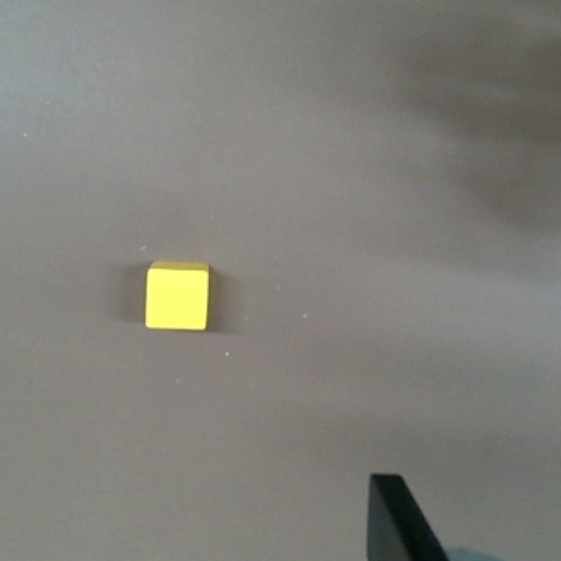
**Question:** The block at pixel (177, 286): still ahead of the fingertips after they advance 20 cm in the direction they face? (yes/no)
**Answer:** Yes.

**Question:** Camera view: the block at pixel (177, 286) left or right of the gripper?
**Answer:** My answer: left.

